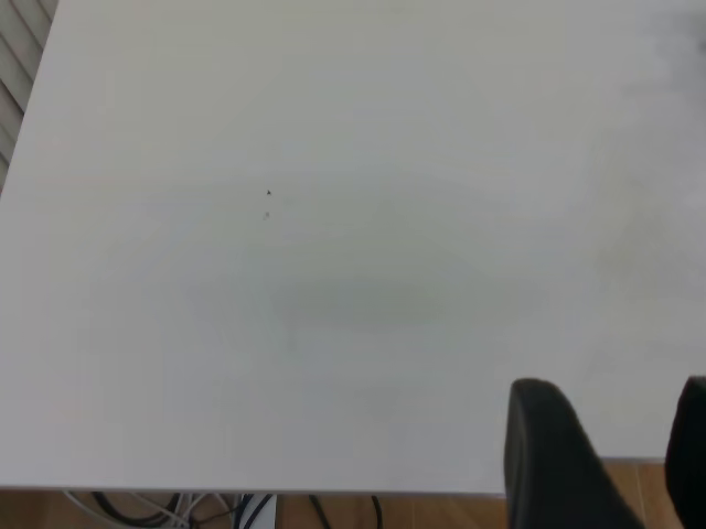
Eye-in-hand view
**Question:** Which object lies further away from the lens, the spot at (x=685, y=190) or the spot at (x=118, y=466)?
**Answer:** The spot at (x=685, y=190).

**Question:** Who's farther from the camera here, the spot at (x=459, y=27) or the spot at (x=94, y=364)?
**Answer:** The spot at (x=459, y=27).

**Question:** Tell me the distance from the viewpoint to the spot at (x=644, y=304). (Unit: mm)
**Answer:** 505 mm.

